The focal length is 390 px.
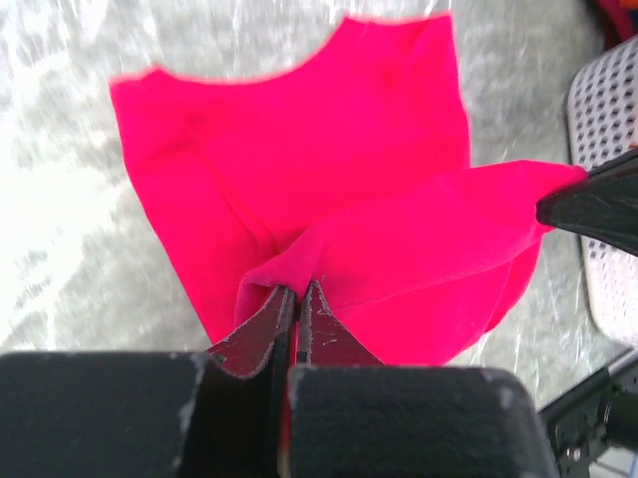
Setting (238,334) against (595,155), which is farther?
(595,155)

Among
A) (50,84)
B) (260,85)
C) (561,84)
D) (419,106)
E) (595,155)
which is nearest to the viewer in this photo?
(50,84)

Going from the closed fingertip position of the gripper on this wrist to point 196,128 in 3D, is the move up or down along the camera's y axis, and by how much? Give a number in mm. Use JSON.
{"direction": "up", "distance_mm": 86}

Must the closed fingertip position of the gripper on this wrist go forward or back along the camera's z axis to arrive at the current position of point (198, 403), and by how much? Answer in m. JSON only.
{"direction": "back", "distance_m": 0.112}

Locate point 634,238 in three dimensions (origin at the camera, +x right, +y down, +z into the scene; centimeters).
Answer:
(15.1, -0.1, 18.4)

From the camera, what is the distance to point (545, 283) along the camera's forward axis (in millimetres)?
395

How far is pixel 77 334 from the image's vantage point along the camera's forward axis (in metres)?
0.217

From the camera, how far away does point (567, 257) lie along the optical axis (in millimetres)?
411

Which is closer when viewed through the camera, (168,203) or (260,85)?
(168,203)

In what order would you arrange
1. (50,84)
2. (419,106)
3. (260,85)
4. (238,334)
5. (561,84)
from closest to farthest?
(238,334)
(50,84)
(260,85)
(419,106)
(561,84)

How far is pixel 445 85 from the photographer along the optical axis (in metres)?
0.308

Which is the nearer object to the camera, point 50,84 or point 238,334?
point 238,334

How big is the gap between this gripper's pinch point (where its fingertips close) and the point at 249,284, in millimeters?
21

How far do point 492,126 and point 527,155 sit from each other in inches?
2.14

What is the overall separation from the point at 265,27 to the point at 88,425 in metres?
0.283

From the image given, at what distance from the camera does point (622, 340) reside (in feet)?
1.334

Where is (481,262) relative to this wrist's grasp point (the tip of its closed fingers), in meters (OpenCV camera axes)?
(0.087, -0.007, 0.042)

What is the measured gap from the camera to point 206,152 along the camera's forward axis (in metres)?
0.239

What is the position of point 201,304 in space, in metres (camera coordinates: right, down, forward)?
(-0.072, 0.039, 0.242)

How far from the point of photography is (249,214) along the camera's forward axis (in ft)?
0.816

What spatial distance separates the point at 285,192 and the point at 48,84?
5.72 inches

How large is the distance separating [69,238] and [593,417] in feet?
1.698

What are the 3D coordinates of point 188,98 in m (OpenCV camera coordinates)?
(-0.078, -0.087, 0.235)

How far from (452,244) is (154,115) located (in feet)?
0.591

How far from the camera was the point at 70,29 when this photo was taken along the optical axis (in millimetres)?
214

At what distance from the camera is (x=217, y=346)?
0.085 meters

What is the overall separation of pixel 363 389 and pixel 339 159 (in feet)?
0.842
